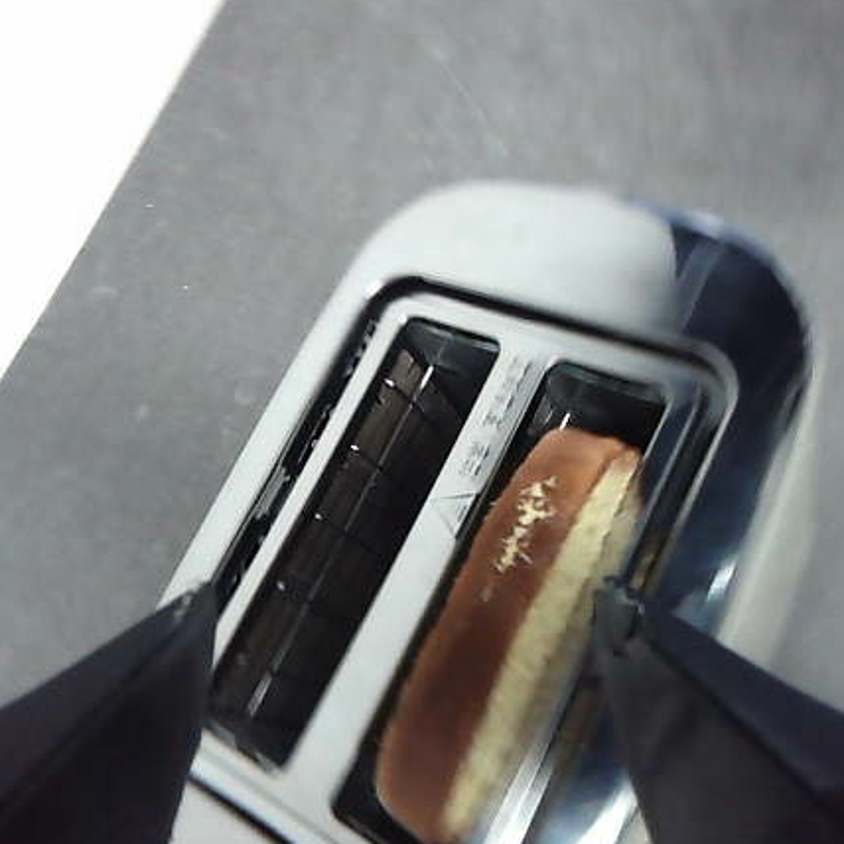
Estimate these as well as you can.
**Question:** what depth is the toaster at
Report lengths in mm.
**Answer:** 277 millimetres

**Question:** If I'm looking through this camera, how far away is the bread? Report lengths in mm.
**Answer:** 198 millimetres

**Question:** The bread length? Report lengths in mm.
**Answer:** 102 millimetres

